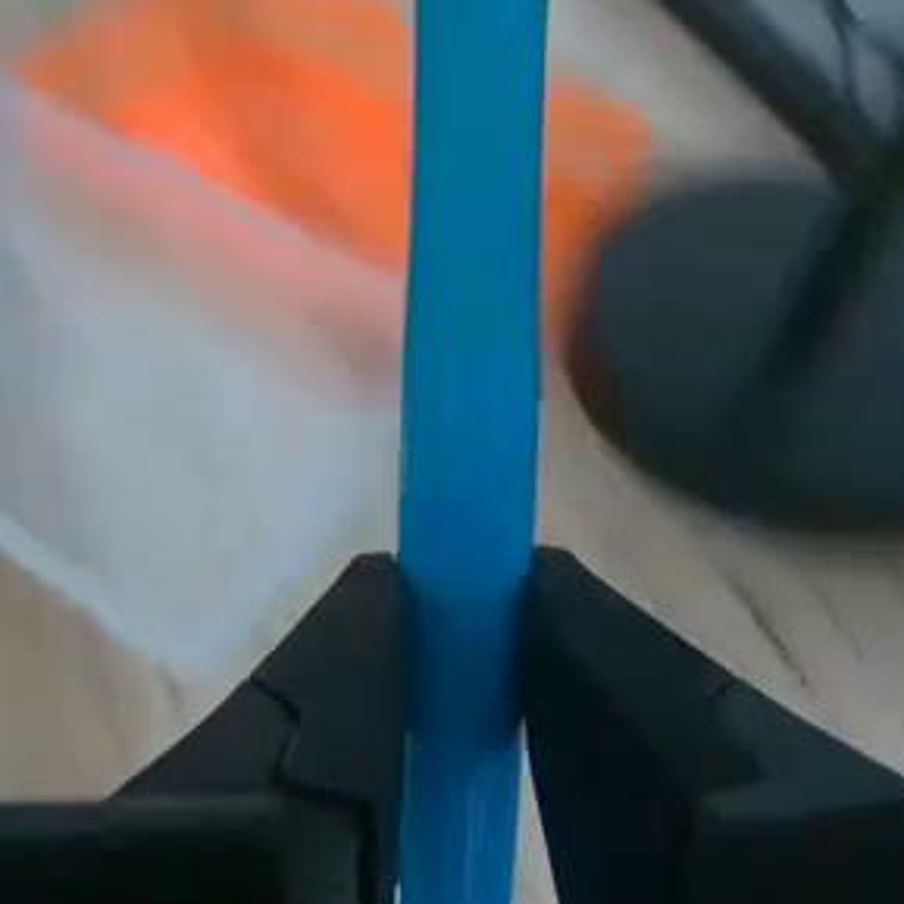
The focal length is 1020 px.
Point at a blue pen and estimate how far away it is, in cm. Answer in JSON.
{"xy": [480, 20], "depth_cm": 9.3}
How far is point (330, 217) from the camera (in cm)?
38.3
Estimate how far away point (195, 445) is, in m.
0.31
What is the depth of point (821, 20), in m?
0.45
